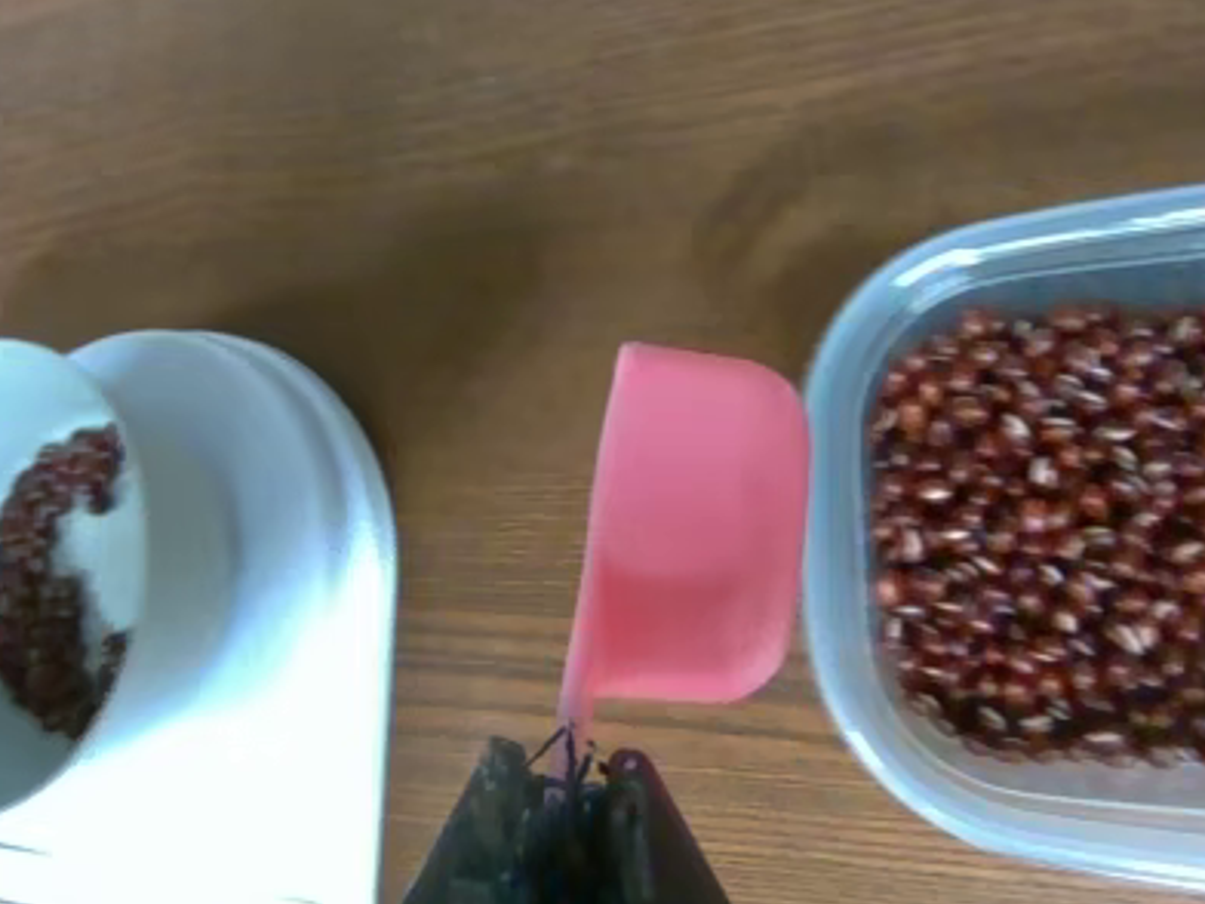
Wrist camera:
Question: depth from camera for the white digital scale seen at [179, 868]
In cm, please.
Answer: 28.8

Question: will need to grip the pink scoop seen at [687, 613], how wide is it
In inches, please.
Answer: 1.0

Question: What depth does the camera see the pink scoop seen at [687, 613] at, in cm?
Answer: 10.9

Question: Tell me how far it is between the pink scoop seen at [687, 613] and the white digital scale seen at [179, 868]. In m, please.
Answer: 0.245

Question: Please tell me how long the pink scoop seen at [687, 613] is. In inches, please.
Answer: 1.6

